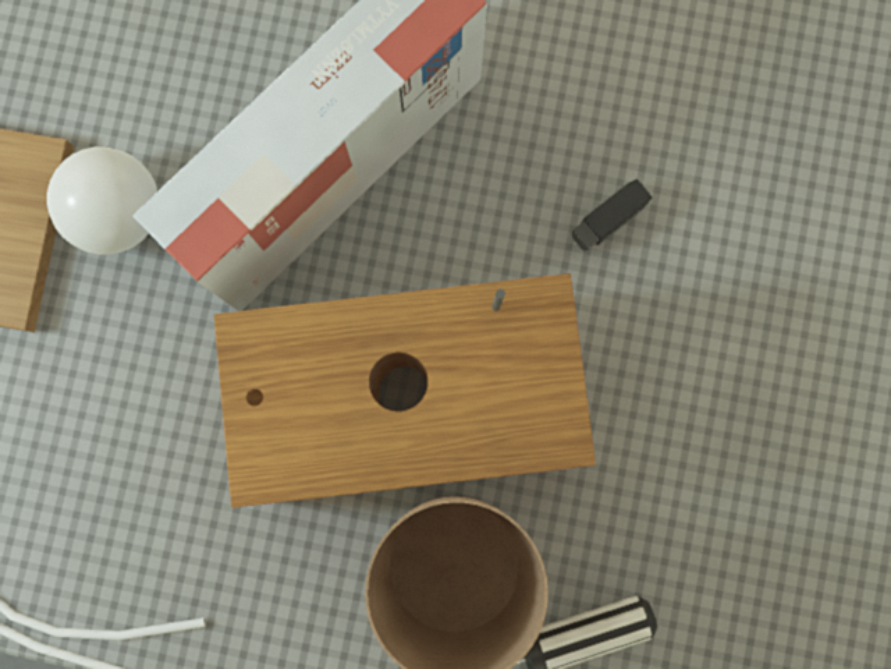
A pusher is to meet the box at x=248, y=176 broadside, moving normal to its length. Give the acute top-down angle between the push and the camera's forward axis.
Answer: 45°
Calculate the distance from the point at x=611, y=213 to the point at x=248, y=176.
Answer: 0.201 m
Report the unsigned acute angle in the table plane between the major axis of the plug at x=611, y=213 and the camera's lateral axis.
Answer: 39°
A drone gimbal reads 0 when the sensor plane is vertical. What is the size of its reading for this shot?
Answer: 83°
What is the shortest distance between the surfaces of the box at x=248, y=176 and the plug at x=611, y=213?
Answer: 0.098 m
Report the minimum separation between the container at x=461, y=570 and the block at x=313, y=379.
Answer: 0.007 m
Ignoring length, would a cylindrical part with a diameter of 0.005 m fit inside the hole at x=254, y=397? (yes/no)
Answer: yes
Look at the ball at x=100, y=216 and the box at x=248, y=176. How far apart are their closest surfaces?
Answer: 0.017 m
